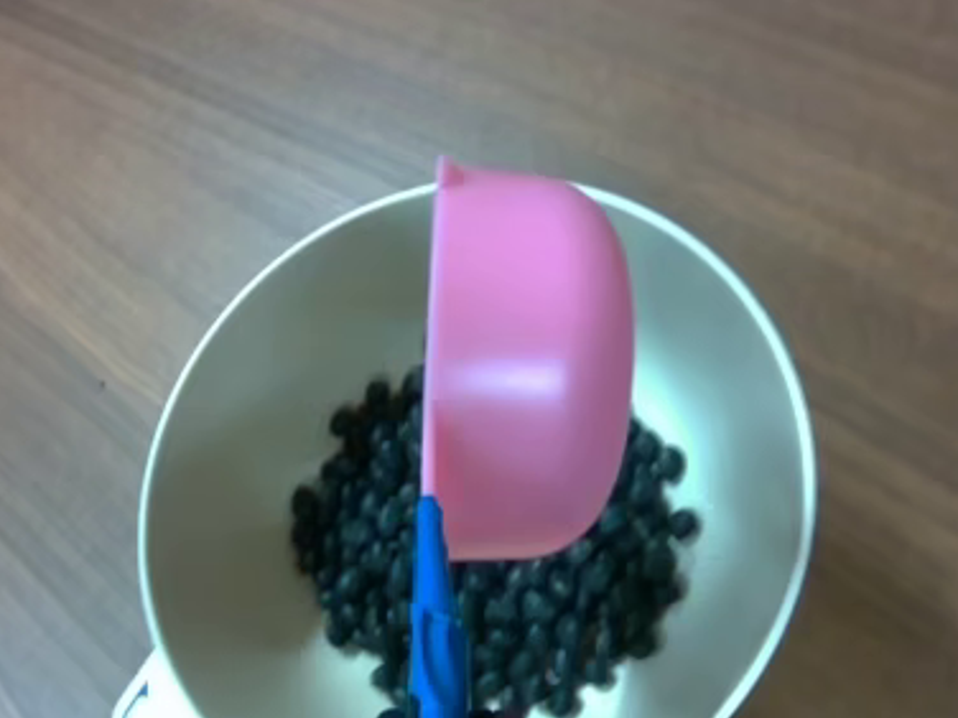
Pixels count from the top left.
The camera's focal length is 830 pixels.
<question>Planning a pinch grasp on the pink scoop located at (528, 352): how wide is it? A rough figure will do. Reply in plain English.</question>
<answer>The width across the pink scoop located at (528, 352) works out to 31 mm.</answer>
